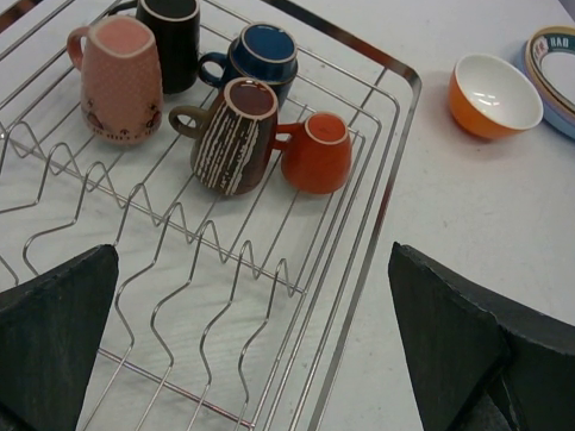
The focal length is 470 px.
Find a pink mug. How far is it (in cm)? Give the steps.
Location: (122, 95)
Edges: (105, 19), (134, 143)
Apparent span = sqrt((134 - 105)^2 + (143 - 19)^2) = 127 px
Actual span: about 9.9 cm
Depth = focal length * actual span / apparent span = 470 * 9.9 / 127 = 36.6 cm
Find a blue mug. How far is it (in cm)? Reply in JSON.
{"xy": [262, 54], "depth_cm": 38.2}
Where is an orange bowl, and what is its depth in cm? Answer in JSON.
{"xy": [495, 104], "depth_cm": 58.2}
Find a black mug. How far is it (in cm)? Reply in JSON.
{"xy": [167, 6], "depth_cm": 38.0}
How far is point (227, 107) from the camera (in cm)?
33.5
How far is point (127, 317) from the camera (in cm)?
35.1
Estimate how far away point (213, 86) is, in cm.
44.3
